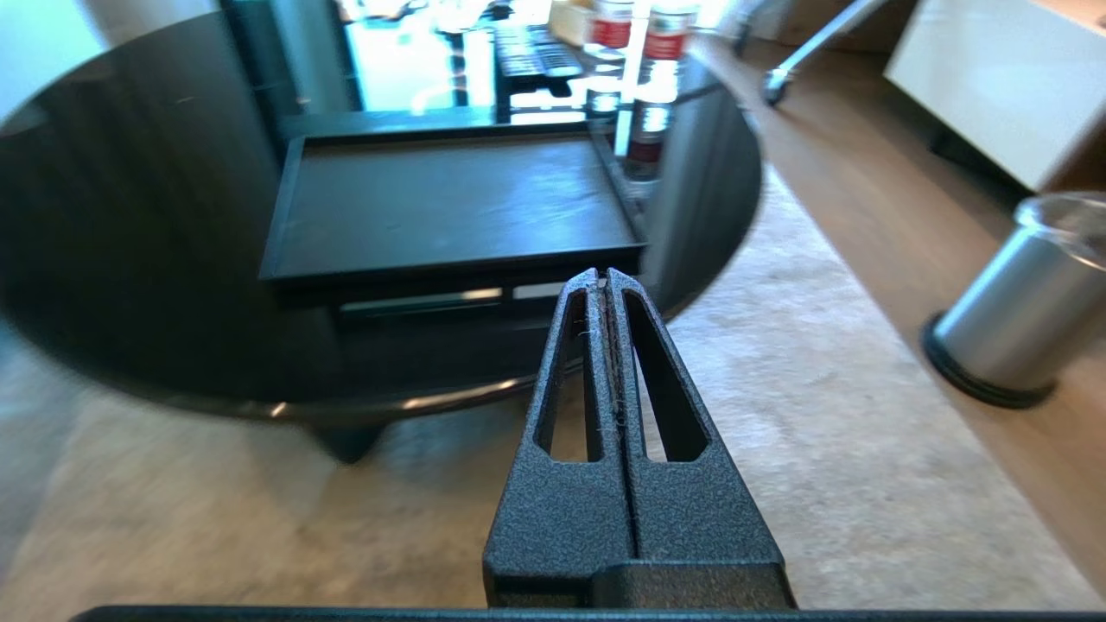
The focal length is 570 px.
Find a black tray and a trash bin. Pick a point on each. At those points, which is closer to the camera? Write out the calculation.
Black tray: at (443, 210), depth: about 54.7 cm
Trash bin: at (1023, 320), depth: about 91.3 cm
Depths: 54.7 < 91.3
Answer: black tray
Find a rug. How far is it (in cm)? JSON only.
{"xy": [186, 508], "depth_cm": 81.4}
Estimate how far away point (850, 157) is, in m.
1.56
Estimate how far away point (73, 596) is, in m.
0.73
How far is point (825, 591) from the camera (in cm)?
77.9
